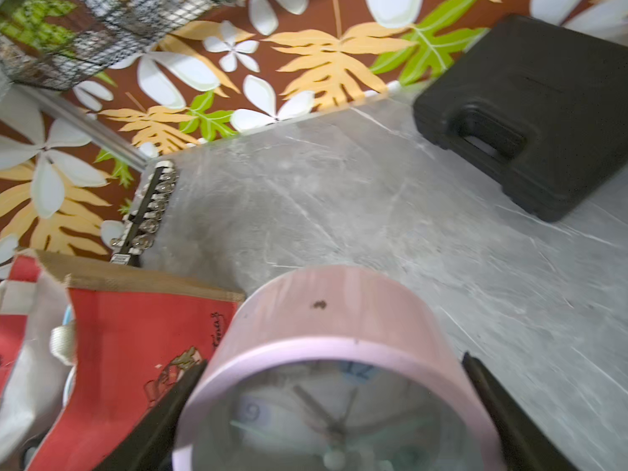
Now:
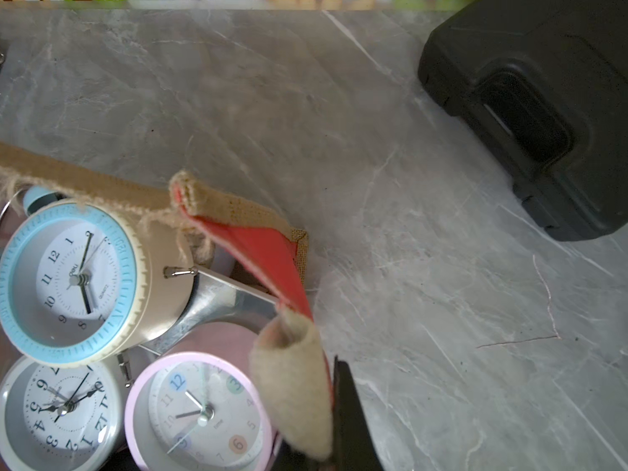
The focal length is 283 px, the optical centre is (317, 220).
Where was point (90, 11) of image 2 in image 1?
[221, 143]
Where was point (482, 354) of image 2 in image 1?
[497, 327]
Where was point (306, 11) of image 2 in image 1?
[340, 111]
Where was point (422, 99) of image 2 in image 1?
[423, 144]
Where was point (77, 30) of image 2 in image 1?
[214, 155]
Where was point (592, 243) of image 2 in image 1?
[589, 221]
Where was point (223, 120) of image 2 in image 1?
[291, 186]
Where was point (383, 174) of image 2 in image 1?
[399, 199]
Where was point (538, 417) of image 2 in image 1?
[563, 383]
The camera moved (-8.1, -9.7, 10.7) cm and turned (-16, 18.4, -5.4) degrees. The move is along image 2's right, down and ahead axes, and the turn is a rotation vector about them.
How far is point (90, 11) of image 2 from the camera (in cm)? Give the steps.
Match in image 1: (221, 143)
Lens distortion: small, but non-square pixels can throw off triangulation
Depth ≈ 40.3 cm
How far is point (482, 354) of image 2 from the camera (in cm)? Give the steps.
Match in image 1: (497, 327)
Lens distortion: small, but non-square pixels can throw off triangulation
Depth ≈ 28.0 cm
